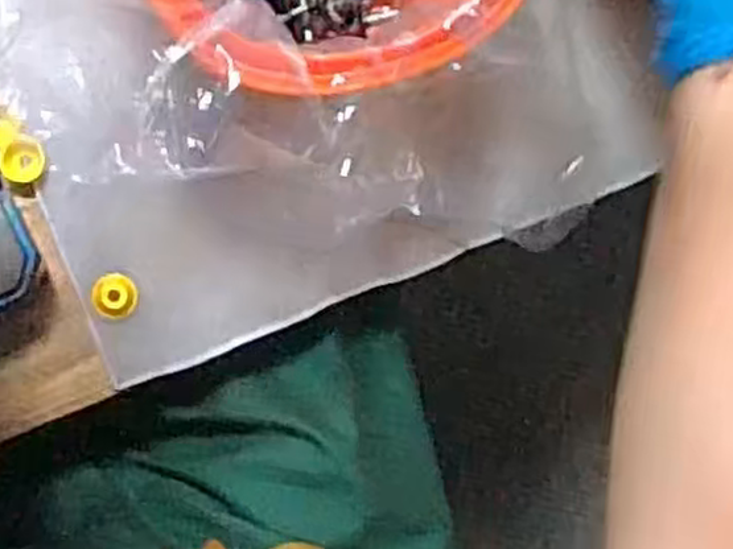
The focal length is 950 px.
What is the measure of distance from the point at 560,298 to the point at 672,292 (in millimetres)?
225

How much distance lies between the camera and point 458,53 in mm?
441

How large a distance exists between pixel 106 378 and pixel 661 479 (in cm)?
27.9

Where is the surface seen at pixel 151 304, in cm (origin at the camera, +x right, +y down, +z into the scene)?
(-11.9, 1.6, 51.0)

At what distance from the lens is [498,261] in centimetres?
64.0

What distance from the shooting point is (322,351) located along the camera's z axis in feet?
1.83

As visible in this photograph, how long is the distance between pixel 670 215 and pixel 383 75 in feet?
0.43

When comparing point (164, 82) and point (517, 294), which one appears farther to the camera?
point (517, 294)

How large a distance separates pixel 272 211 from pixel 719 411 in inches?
9.91

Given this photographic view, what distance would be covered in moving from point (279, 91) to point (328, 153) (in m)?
0.04

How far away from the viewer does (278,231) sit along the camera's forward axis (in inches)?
20.86

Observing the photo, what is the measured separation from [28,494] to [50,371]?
0.10 meters

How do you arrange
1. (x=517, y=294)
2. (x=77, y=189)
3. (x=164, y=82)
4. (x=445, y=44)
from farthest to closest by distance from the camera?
(x=517, y=294), (x=77, y=189), (x=445, y=44), (x=164, y=82)

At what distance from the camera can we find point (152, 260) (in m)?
0.51

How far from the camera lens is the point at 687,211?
15.69 inches

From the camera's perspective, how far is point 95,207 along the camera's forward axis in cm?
50.2

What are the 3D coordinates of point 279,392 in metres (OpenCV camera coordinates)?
(-0.053, 0.071, 0.559)

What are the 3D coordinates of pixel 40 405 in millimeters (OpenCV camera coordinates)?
(-177, 71, 490)

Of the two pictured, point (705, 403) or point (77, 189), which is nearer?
point (705, 403)

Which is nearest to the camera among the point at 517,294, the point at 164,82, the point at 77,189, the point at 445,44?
the point at 164,82

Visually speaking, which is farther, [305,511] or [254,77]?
[305,511]

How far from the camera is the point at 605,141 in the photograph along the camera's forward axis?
58.8cm

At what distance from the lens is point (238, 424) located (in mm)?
557
